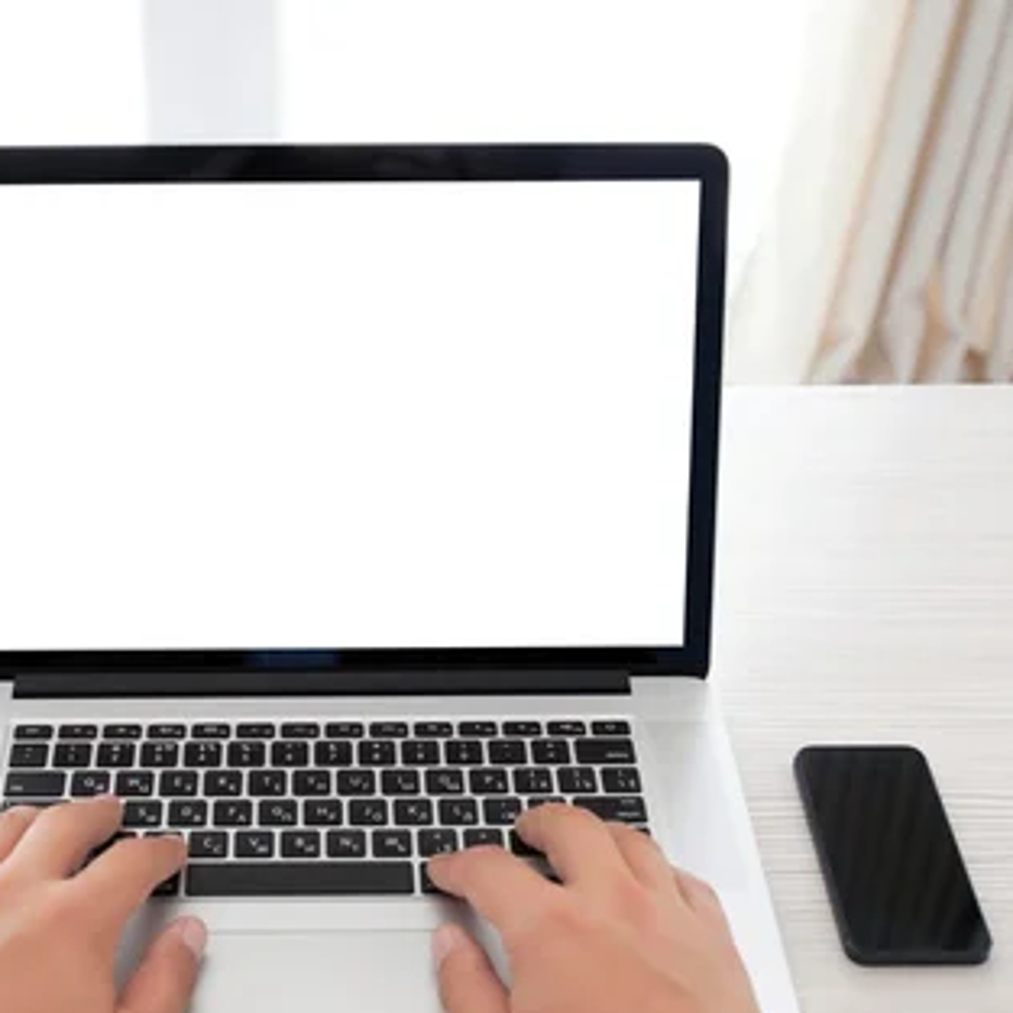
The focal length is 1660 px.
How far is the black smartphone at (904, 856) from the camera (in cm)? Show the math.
Opposite edges: (860, 745), (924, 967)
Actual size across the line of sight ≈ 11.1 cm
Apparent size = √((924 − 860)² + (967 − 745)²) = 231 px
Depth = focal length × actual size ÷ apparent size = 1660 × 11.1 ÷ 231 = 79.8 cm
